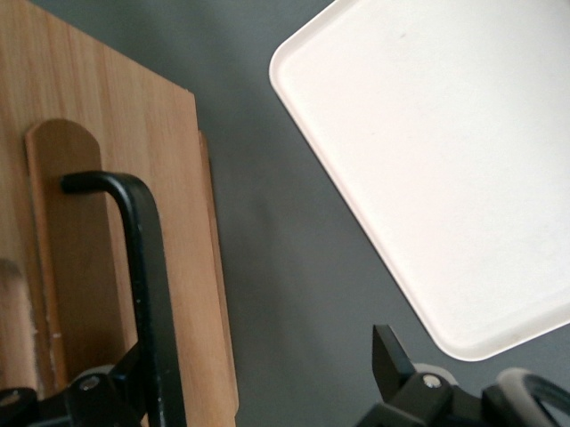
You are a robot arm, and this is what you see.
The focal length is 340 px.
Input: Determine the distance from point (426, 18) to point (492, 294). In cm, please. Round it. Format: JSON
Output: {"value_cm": 28}
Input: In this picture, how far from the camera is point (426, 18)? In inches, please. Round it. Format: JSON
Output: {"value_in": 13}
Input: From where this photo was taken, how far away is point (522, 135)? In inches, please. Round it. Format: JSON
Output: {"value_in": 13}
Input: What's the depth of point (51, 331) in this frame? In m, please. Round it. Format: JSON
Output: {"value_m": 0.12}
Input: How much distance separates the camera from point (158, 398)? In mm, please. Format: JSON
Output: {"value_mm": 112}
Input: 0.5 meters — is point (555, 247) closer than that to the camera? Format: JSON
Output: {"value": true}
